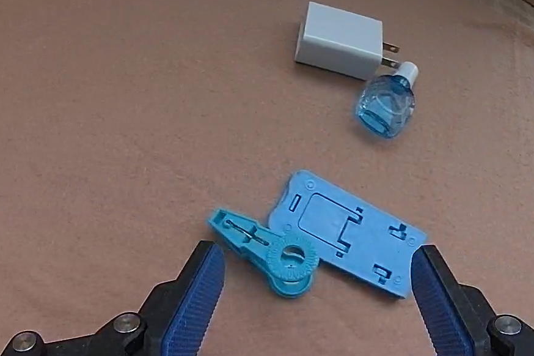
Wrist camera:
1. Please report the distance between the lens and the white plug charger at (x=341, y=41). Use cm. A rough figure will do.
Its depth is about 20 cm.
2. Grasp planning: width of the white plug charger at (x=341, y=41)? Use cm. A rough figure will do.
5 cm, roughly.
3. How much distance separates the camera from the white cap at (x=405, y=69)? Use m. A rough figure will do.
It's 0.22 m away.
